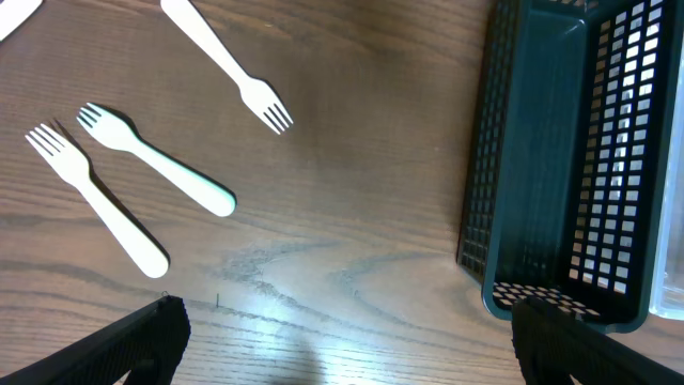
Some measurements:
Prompt: Is the point at x=585, y=262 nearer to the camera than the point at x=499, y=205, or the other way round? Reply in plain English.
Response: The point at x=499, y=205 sits closer.

Prompt: How far is the point at x=30, y=201 from where the picture was taken? [centimeters] Reply in plain English.
Response: Estimated at 30.0 cm.

Prompt: From this vantage point, how far off is the point at x=437, y=358? [centimeters] Reply in plain English.
Response: Roughly 33.0 cm.

Prompt: Estimate how far from the lens the point at x=525, y=89 is. [centimeters] Reply in plain English.
Response: That's 33.6 cm.

Prompt: In three-dimensional space, how far apart are the point at x=30, y=201 and the point at x=364, y=103? [centimeters] Reply in plain English.
Response: I get 30.9 cm.

